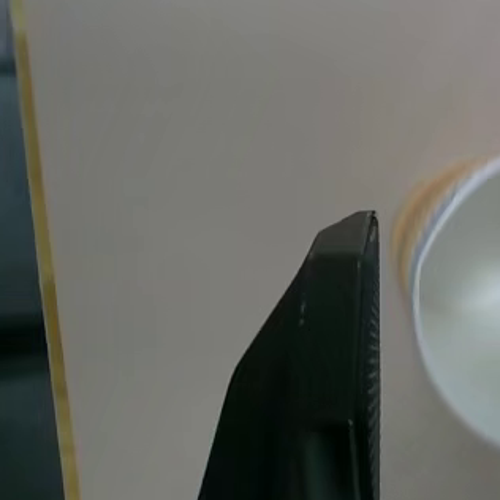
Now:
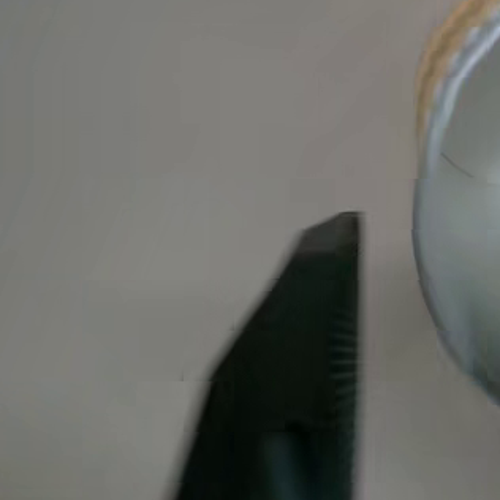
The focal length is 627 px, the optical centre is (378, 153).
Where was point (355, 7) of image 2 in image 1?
[346, 187]
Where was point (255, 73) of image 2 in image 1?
[277, 250]
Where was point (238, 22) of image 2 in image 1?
[260, 214]
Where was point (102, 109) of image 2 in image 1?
[161, 298]
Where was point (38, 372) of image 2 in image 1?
out of view
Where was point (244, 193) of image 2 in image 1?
hidden
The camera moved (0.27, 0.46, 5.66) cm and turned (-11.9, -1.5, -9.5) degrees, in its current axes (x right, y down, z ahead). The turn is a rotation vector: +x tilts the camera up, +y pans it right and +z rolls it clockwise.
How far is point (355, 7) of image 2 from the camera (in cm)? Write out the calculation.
Match in image 1: (346, 187)
Lens distortion: small
With the camera's turn undone = (346, 187) rotated by (11.9, 1.5, 9.5) degrees = (368, 52)
Disparity in y = 52 - 7 = 45 px
Pixels from centre = 52 - 153 = -101 px
Depth = (focal length * move down - pixels from centre * move ahead) / disparity = (627 * 0.46 - (-101) * 5.66) / 45 = (288.42 - (-571.66)) / 45 = 860.08 / 45 = 19.1 cm
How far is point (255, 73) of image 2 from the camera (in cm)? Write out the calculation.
Match in image 1: (277, 250)
Lens distortion: small
With the camera's turn undone = (277, 250) rotated by (11.9, 1.5, 9.5) degrees = (291, 103)
Disparity in x = 291 - 255 = 36 px
Pixels from centre = 291 - 378 = -87 px
Depth = (focal length * move right - pixels from centre * move ahead) / disparity = (627 * 0.27 - (-87) * 5.66) / 36 = (169.29 - (-492.42)) / 36 = 661.71 / 36 = 18.4 cm
